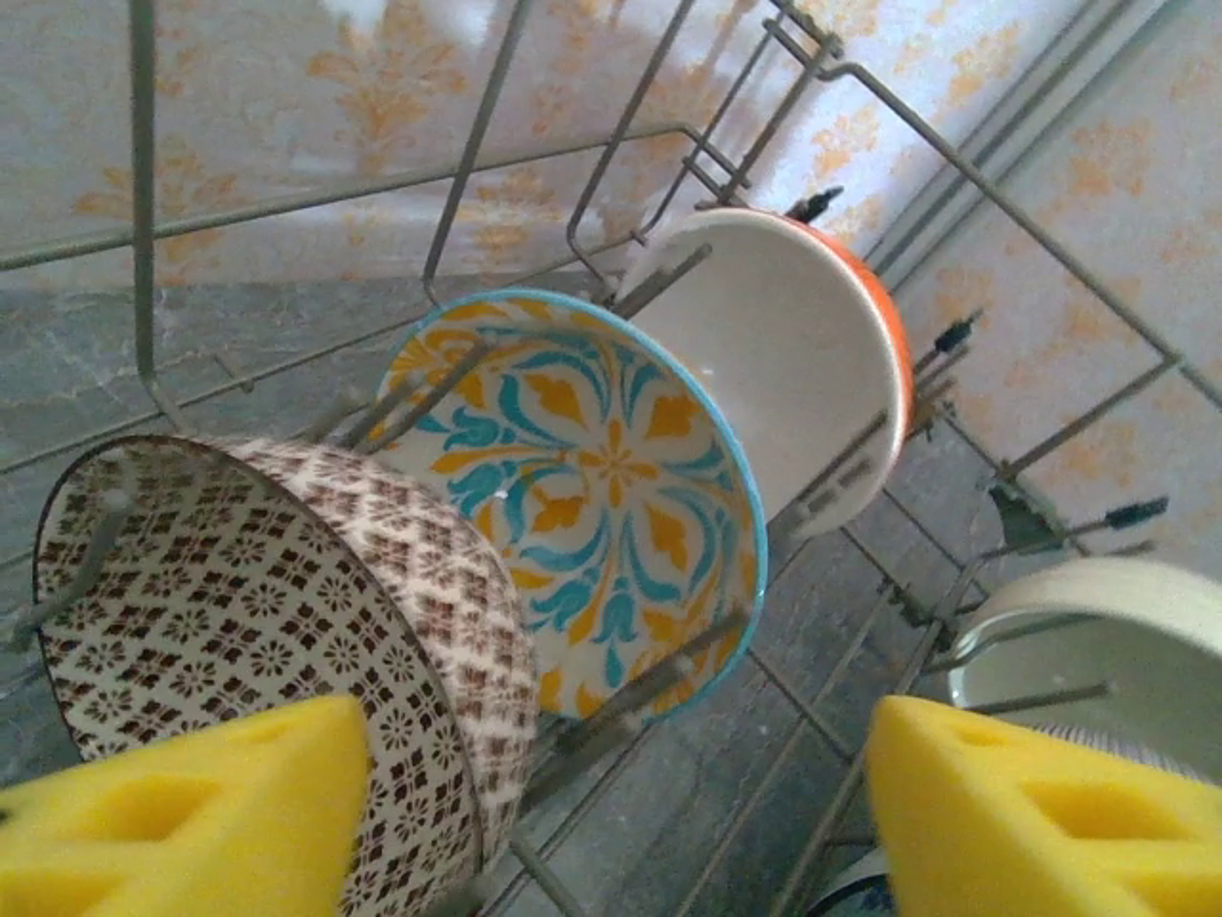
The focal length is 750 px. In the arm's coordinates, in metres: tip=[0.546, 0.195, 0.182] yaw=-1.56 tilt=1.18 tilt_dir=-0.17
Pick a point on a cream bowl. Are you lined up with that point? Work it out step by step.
Cream bowl: at (1098, 621)
Where the gripper would land if it went straight down: (524, 811)
Offset right in the image ≈ 0.202 m
Offset up in the image ≈ 0.083 m
Image right, in the arm's axes = (cos(yaw), sin(yaw)) = (cos(-1.56), sin(-1.56)) = (0.011, -1.000)
Image up, in the arm's axes = (-sin(yaw), cos(yaw)) = (1.000, 0.011)
Move = offset right × image right + offset up × image up = 0.202 × (0.011, -1.000) + 0.083 × (1.000, 0.011) = (0.085, -0.201) m
New position = tip + move = (0.546, 0.195) + (0.085, -0.201) = (0.631, -0.006) m
Length of the move = √(0.085² + (-0.201)²) = 0.218 m
Lined up (within 0.02 m)? 0.218 ≥ 0.02, so no
